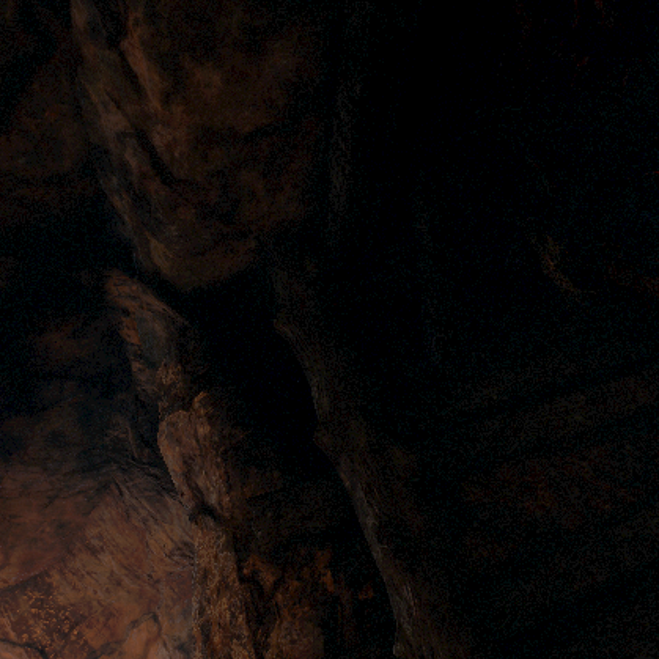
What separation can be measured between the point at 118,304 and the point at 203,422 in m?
1.42

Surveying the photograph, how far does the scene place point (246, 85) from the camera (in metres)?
2.35

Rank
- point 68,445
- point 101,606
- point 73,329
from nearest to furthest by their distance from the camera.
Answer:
point 73,329 → point 68,445 → point 101,606

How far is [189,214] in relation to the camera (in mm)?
2791

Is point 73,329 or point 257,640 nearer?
point 257,640

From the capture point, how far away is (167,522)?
6135mm

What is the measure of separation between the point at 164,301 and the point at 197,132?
143 cm

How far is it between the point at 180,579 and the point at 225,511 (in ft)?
16.2

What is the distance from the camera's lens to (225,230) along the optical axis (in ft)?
9.60

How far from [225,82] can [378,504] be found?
2007 mm

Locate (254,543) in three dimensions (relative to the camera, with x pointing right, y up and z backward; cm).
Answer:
(-38, -108, -268)

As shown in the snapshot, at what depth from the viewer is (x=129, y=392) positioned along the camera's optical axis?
4.88m

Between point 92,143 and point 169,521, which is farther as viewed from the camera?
point 169,521

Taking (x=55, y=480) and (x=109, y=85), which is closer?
(x=109, y=85)

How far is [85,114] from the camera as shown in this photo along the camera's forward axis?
8.97 feet

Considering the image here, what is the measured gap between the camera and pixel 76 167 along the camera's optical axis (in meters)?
3.03

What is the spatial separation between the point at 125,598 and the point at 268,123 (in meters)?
7.11

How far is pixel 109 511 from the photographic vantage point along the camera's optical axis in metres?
6.52

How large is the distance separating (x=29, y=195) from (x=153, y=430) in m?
2.38

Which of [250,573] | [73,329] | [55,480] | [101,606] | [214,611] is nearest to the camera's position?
[250,573]

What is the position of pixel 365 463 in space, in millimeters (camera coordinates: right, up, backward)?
(163, -581, -2248)

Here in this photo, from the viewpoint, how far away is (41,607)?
7.24 metres

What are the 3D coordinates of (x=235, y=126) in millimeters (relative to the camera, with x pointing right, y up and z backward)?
(-470, 1025, -2509)
